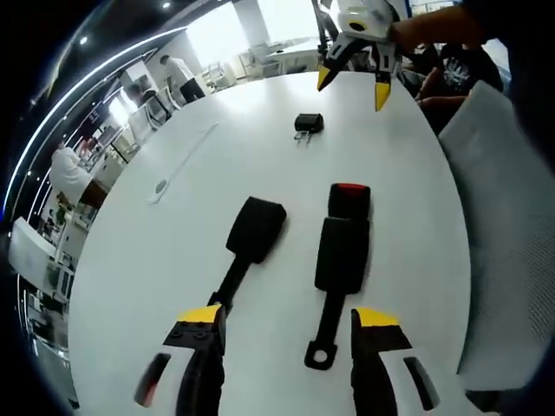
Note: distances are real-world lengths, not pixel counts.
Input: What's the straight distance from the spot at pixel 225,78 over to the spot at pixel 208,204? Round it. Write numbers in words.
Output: one hundred eighty-seven inches
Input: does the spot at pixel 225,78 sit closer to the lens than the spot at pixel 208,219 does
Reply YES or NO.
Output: NO
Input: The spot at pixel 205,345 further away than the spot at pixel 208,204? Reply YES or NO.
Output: NO
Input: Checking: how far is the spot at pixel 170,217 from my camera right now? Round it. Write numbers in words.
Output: twelve inches
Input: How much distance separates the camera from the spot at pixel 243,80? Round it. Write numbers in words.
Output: one hundred thirty-three inches
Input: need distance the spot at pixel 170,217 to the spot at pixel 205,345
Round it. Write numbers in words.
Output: twelve inches
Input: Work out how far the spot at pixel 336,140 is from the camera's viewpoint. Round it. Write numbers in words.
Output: twelve inches
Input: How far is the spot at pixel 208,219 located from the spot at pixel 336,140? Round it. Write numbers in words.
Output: ten inches
